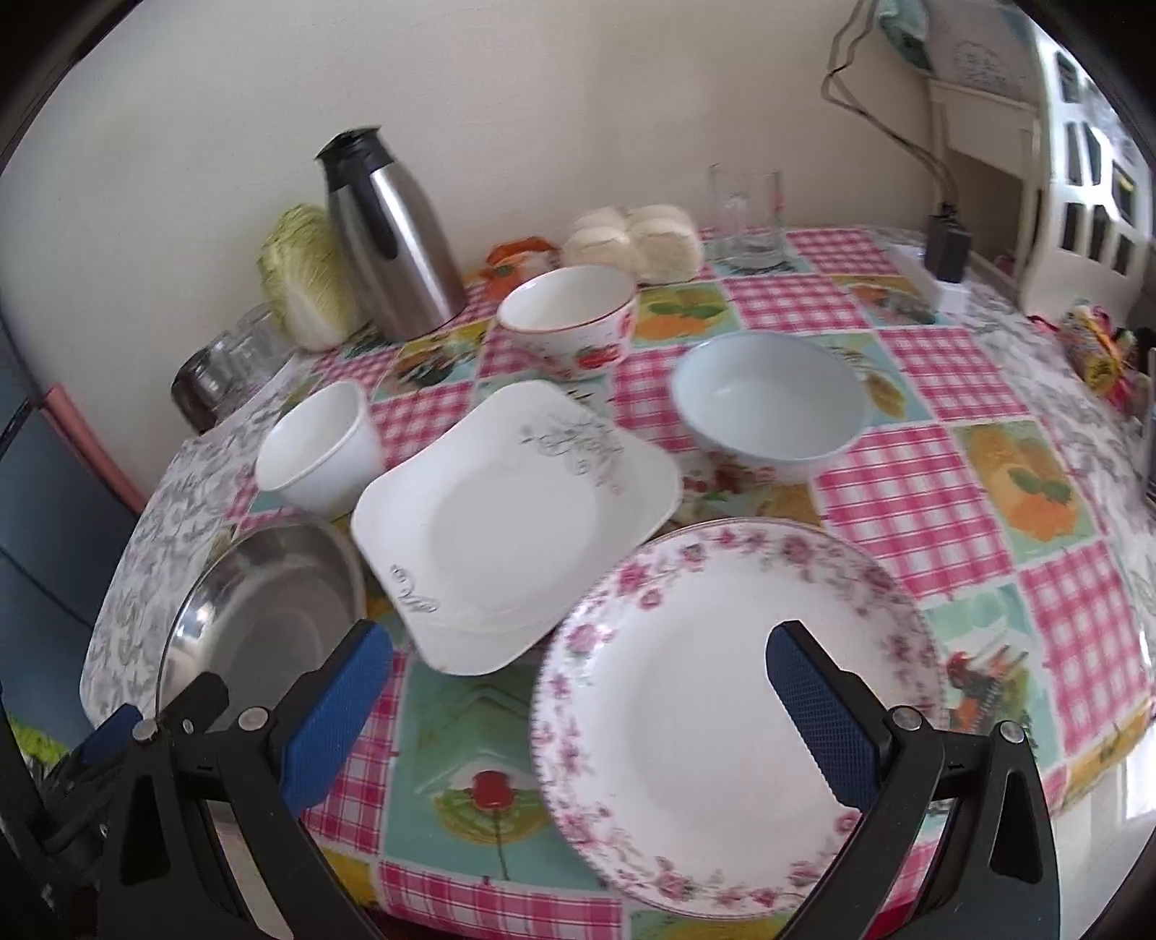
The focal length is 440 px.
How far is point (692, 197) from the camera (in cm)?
51.8
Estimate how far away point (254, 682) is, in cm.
23.7
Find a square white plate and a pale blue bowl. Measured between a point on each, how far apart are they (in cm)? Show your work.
Square white plate: pixel (513, 521), depth ≈ 27.0 cm
Pale blue bowl: pixel (769, 408), depth ≈ 25.2 cm
Difference across the image ≈ 17.3 cm
Depth difference = 27.0 − 25.2 = 1.8 cm
Total distance = √(difference across the image² + depth difference²) = √(17.3² + 1.8²) = 17.4 cm
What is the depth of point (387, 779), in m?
0.184
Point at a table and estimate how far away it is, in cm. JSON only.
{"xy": [939, 463], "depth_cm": 22.2}
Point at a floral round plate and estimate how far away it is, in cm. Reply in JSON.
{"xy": [730, 709], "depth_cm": 17.3}
